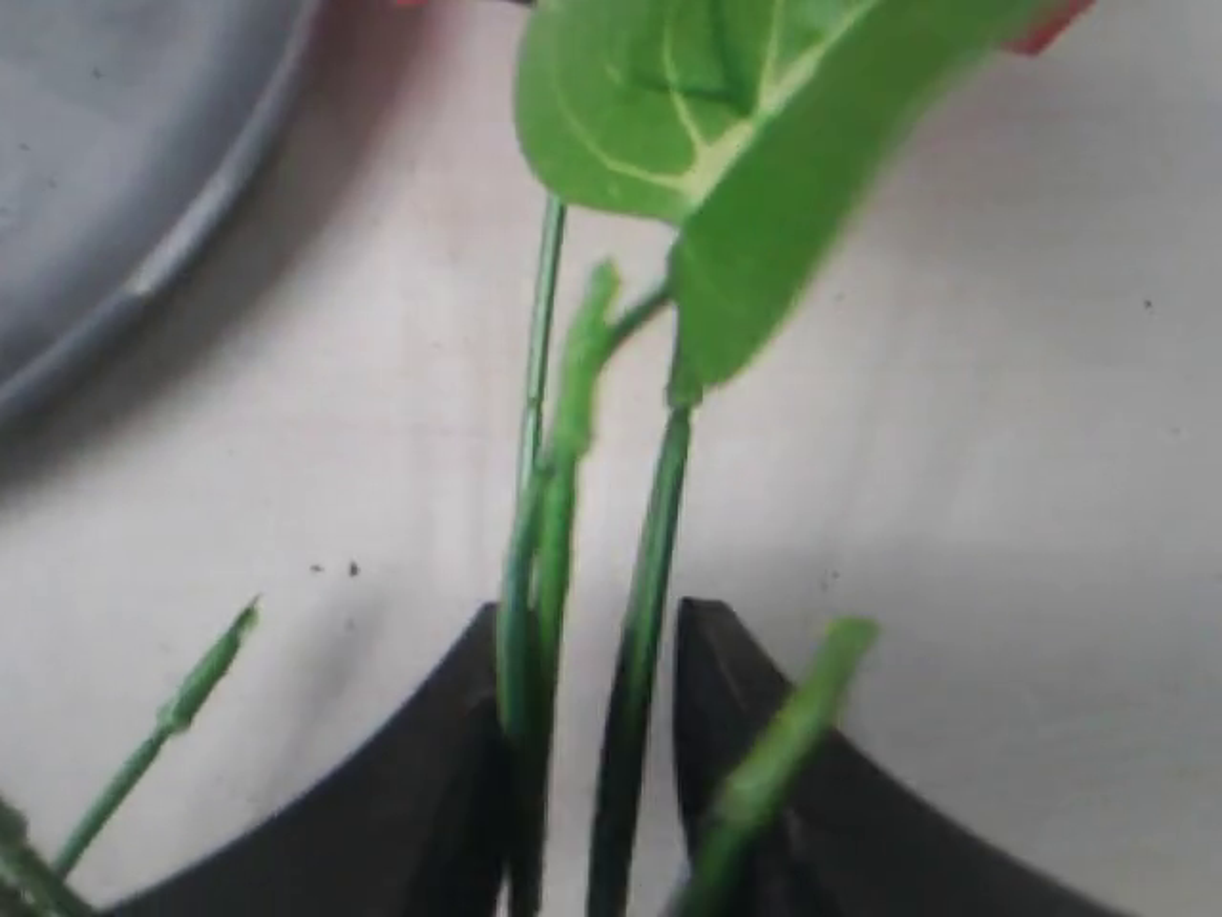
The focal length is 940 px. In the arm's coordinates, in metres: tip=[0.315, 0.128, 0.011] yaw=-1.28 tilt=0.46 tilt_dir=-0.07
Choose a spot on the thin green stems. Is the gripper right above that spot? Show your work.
Thin green stems: at (640, 575)
Where the gripper would land: (565, 628)
Offset right in the image ≈ 0.012 m
Offset up in the image ≈ 0.009 m
Image right, in the arm's axes = (cos(yaw), sin(yaw)) = (cos(-1.28), sin(-1.28)) = (0.287, -0.958)
Image up, in the arm's axes = (-sin(yaw), cos(yaw)) = (0.958, 0.287)
Move = offset right × image right + offset up × image up = 0.012 × (0.287, -0.958) + 0.009 × (0.958, 0.287) = (0.012, -0.009) m
New position = tip + move = (0.315, 0.128) + (0.012, -0.009) = (0.327, 0.119) m
Length of the move = √(0.012² + (-0.009)²) = 0.015 m
Lined up (within 0.02 m)? 0.015 < 0.02, so yes
